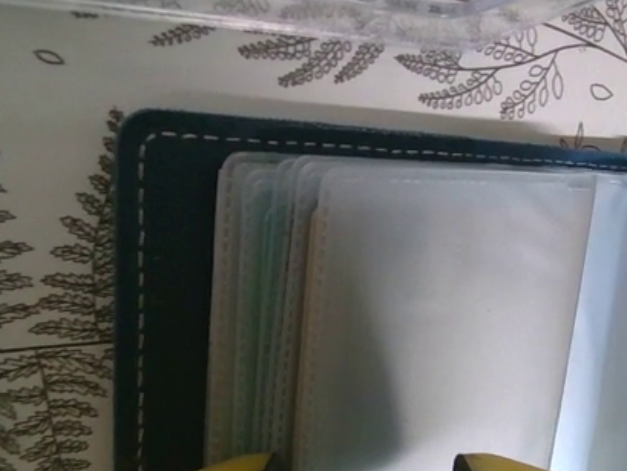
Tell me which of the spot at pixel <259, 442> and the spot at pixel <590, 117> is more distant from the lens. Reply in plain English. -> Of the spot at pixel <259, 442> and the spot at pixel <590, 117>, the more distant from the viewpoint is the spot at pixel <590, 117>.
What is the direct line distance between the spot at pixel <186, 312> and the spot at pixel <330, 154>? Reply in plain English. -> From the spot at pixel <186, 312> to the spot at pixel <330, 154> it is 3.3 centimetres.
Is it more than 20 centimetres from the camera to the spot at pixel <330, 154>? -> No
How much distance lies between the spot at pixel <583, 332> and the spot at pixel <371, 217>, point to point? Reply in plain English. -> The Euclidean distance from the spot at pixel <583, 332> to the spot at pixel <371, 217> measures 6.0 centimetres.
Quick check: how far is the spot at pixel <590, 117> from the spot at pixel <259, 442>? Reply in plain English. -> A string stretched from the spot at pixel <590, 117> to the spot at pixel <259, 442> would measure 9.1 centimetres.
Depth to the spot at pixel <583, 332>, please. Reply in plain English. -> By my estimate, the spot at pixel <583, 332> is 11.8 centimetres from the camera.
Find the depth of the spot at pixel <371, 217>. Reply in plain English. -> The spot at pixel <371, 217> lies at roughly 8.7 centimetres from the camera.
